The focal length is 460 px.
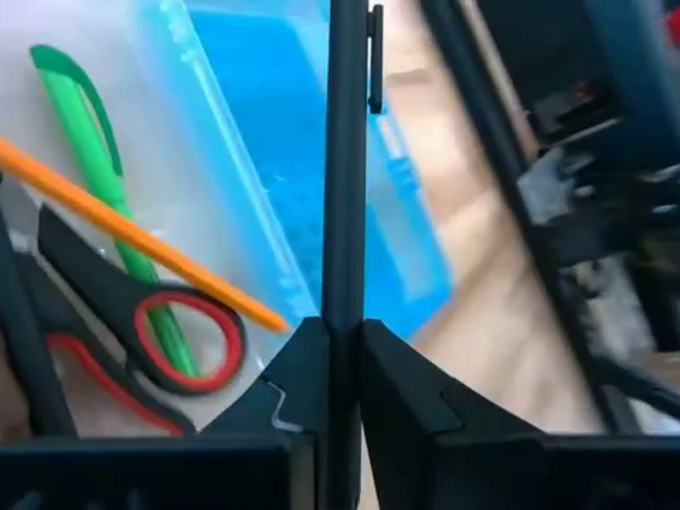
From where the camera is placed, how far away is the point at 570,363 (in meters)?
0.522

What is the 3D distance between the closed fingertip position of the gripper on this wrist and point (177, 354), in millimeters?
94

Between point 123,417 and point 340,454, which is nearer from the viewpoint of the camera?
point 340,454

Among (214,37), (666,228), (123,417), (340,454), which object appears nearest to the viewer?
(340,454)

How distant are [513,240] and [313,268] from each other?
0.292 metres

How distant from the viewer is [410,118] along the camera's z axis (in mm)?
406

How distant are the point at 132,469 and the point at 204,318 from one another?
178mm

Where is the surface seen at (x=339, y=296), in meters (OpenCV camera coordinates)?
(0.000, 0.009, 0.098)

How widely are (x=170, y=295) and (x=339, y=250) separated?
0.104 m

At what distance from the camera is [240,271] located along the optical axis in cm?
23.9

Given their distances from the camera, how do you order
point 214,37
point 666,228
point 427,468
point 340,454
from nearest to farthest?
point 427,468 < point 340,454 < point 214,37 < point 666,228

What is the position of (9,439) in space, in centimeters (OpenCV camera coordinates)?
(-10.0, 5.6, 12.9)

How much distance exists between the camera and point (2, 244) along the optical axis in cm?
13.6

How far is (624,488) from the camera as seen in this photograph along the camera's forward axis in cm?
3.8

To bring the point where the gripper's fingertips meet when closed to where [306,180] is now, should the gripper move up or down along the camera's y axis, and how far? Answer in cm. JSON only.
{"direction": "up", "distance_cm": 6.8}

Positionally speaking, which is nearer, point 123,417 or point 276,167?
point 123,417

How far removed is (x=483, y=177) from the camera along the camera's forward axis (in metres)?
0.476

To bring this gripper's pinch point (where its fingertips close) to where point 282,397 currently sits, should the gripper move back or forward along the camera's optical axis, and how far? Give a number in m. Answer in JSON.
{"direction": "back", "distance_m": 0.043}

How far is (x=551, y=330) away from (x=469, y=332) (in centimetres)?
16.8

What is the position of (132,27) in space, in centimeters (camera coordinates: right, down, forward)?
(-10.8, -11.9, 23.0)

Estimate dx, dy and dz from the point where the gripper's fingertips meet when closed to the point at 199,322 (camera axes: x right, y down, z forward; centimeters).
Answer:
(-6.4, 1.0, 9.2)

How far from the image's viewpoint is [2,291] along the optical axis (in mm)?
136

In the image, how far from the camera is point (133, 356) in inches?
6.45

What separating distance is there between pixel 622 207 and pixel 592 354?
0.543 feet

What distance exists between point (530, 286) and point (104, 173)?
1.437 feet

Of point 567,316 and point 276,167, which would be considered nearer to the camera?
point 276,167

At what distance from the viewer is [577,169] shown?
50.7 centimetres
